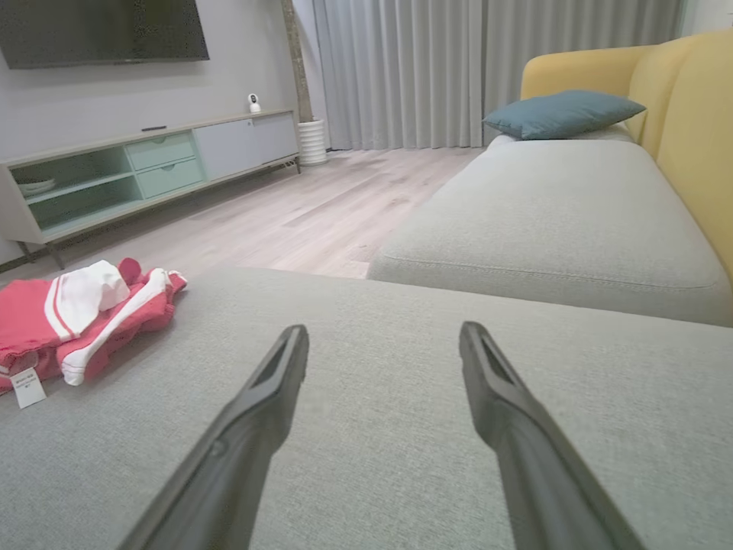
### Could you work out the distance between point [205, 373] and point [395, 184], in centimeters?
237.3 cm.

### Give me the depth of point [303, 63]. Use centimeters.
347.4 cm.

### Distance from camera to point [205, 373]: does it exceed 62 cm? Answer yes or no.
No.

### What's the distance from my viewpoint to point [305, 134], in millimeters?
3466 mm.

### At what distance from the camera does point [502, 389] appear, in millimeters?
80 mm.

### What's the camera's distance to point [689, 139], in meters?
0.891 m.

